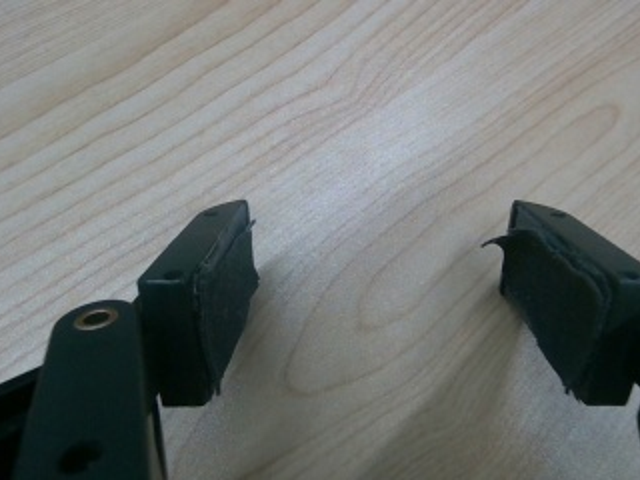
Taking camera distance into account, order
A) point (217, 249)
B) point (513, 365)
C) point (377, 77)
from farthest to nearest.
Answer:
point (377, 77), point (513, 365), point (217, 249)

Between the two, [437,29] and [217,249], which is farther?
[437,29]

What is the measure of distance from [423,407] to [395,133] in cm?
7.8

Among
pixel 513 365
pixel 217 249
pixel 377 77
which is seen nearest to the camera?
pixel 217 249

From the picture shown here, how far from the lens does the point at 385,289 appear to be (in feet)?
0.356

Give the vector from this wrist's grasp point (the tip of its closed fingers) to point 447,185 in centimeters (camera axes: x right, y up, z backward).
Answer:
(1.9, 1.8, -1.0)

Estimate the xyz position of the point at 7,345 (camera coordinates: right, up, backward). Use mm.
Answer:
(-74, -25, -108)

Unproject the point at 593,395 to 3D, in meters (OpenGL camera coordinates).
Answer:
(0.045, -0.026, -0.069)

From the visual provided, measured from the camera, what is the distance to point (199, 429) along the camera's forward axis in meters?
0.097

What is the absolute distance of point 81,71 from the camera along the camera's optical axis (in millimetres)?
149

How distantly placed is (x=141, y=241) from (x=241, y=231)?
42 millimetres

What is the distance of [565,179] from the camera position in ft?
0.390

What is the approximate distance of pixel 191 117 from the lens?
0.137 m

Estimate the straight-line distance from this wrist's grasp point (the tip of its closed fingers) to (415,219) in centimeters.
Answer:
1.3

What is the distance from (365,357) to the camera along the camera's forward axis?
0.333 feet

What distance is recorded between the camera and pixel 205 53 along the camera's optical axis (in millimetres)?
150

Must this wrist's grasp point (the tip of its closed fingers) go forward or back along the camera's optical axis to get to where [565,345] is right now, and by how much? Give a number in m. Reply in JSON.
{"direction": "back", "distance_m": 0.038}

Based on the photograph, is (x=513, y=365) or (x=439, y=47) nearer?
(x=513, y=365)

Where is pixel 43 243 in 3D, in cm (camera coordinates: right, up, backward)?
(-7.3, -0.1, -12.0)

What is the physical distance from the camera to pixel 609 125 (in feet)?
0.415

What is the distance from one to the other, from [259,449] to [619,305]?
7.5 cm

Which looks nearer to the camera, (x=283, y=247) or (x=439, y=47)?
(x=283, y=247)

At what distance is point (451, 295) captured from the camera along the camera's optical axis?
0.107 meters

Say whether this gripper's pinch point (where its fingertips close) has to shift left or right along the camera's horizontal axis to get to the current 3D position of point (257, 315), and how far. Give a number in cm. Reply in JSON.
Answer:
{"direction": "left", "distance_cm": 3.3}

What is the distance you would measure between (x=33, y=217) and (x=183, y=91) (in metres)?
0.057

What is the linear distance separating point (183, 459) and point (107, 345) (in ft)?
0.148

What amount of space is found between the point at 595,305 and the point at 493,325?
0.039 meters
